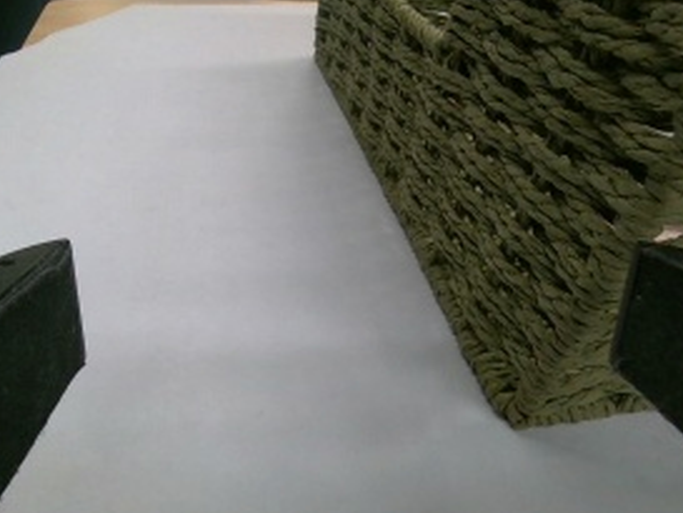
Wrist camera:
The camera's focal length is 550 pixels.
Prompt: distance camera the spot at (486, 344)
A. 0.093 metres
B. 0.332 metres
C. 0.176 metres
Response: C. 0.176 metres

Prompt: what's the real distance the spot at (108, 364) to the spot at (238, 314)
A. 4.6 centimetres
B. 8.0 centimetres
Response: A. 4.6 centimetres

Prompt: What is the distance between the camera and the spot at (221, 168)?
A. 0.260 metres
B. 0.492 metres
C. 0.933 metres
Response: A. 0.260 metres

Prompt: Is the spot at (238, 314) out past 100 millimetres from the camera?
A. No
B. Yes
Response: B. Yes

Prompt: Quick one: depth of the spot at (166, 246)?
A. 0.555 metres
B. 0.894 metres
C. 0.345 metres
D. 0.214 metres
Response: D. 0.214 metres

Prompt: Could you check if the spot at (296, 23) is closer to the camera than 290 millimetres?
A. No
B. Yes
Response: A. No

